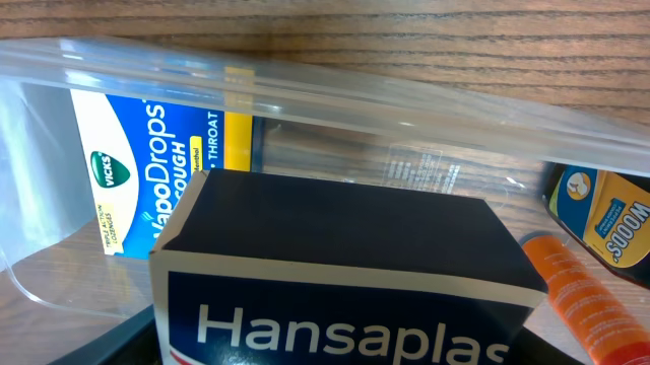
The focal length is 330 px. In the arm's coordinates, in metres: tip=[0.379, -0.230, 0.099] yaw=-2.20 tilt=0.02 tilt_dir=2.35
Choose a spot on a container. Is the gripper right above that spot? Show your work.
Container: at (362, 128)
Spot straight below the gripper: (325, 158)
Offset right in the image ~ 0.019 m
Offset up in the image ~ 0.019 m
Image right, in the arm's axes = (cos(yaw), sin(yaw)) = (cos(-2.20), sin(-2.20)) = (-0.589, -0.808)
Image up, in the arm's axes = (-sin(yaw), cos(yaw)) = (0.808, -0.589)
Move = offset right * image right + offset up * image up = 0.019 * (-0.589, -0.808) + 0.019 * (0.808, -0.589) = (0.004, -0.027) m
Goal = tip + move = (0.379, -0.230) + (0.004, -0.027) = (0.383, -0.257) m
Length of the move = sqrt(0.004**2 + (-0.027)**2) = 0.027 m
Lined up (within 0.02 m)? 0.027 >= 0.02, so no
